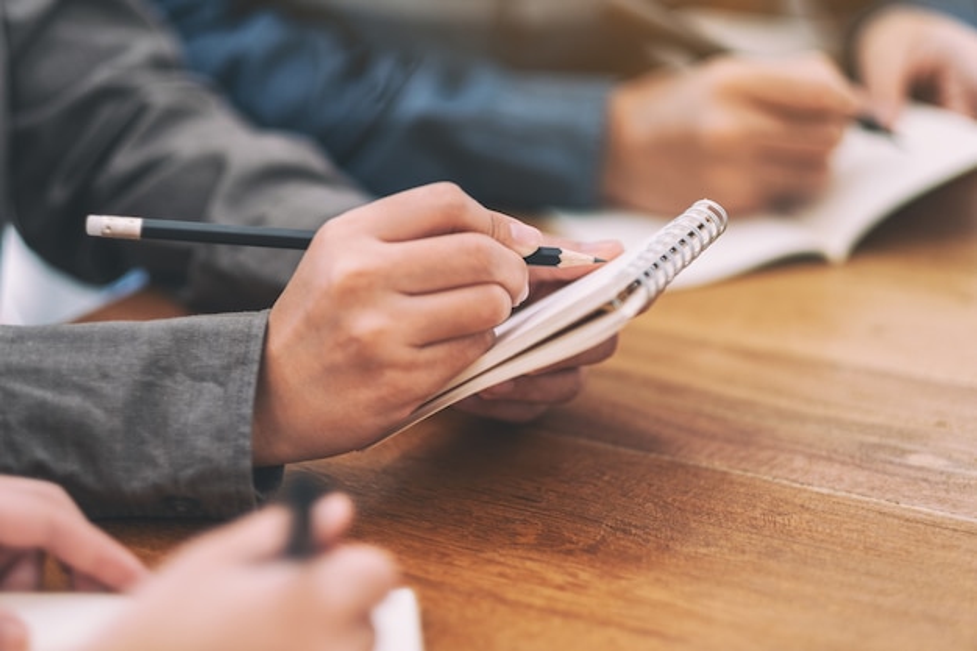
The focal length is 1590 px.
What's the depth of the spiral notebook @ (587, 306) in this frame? Approximately 0.518m.
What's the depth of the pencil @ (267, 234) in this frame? Approximately 0.559m.
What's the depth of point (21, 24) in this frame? Approximately 0.798m.
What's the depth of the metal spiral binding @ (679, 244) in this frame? Approximately 0.542m.
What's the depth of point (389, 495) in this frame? Approximately 0.573m.
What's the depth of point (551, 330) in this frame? Approximately 0.529m.
